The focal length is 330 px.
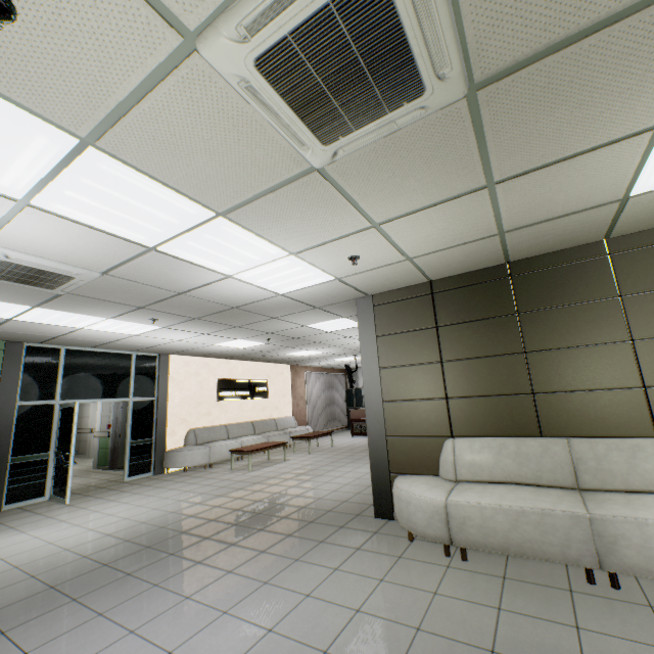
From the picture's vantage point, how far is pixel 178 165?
7.18 ft

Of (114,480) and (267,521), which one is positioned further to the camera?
(114,480)

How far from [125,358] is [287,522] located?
259 inches

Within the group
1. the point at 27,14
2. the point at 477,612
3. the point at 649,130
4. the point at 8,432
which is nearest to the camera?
the point at 27,14

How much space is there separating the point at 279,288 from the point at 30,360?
632 centimetres

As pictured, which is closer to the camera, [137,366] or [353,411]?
[137,366]

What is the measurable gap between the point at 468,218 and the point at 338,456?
8.40m

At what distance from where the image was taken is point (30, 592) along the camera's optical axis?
3.29m

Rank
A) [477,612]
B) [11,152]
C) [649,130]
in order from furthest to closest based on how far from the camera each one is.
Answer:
1. [477,612]
2. [649,130]
3. [11,152]

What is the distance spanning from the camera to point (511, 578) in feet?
9.77

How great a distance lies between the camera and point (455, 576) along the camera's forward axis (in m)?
3.07

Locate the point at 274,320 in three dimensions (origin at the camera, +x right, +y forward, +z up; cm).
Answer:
(-105, 650, 13)

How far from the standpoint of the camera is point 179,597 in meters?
3.03

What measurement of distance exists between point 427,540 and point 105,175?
187 inches

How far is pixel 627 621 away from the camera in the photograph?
92.7 inches

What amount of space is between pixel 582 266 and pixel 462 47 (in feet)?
11.0

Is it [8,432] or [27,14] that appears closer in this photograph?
[27,14]

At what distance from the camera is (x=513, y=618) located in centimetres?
246

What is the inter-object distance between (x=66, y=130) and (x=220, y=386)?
9.92 m

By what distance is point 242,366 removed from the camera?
39.8ft

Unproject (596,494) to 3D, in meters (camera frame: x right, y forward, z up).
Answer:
(2.64, 3.21, -1.64)

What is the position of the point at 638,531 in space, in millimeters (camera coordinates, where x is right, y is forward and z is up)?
(2550, 2680, -1679)

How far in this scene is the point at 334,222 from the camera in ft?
9.92
